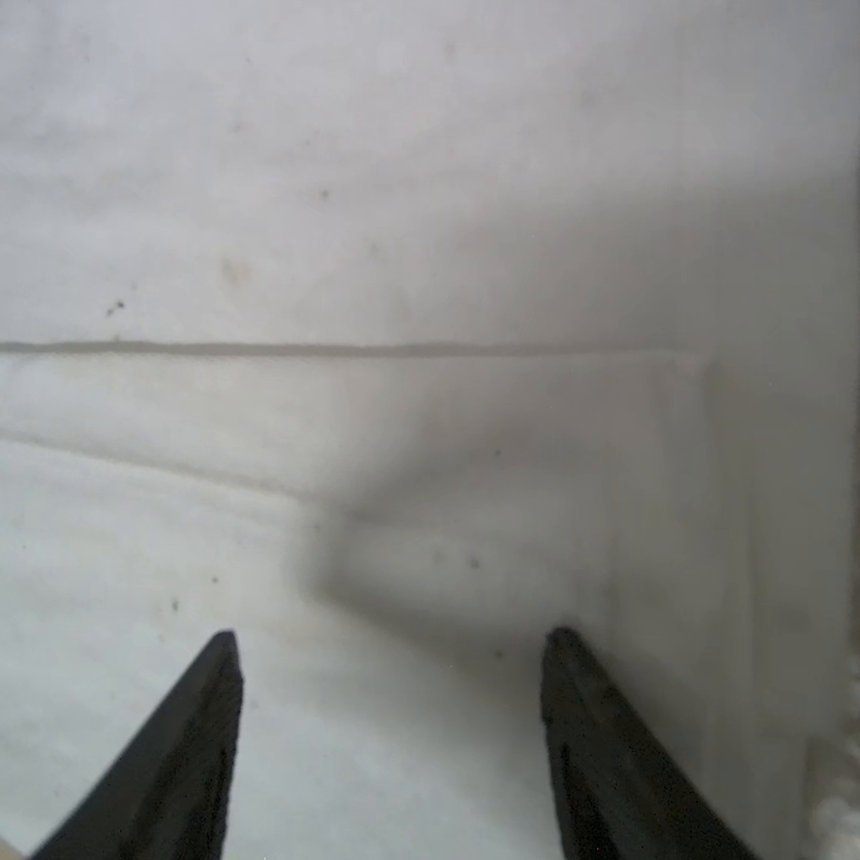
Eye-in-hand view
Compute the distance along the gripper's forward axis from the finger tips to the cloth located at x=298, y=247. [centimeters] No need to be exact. Around 5 cm
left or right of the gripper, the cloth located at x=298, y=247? Left
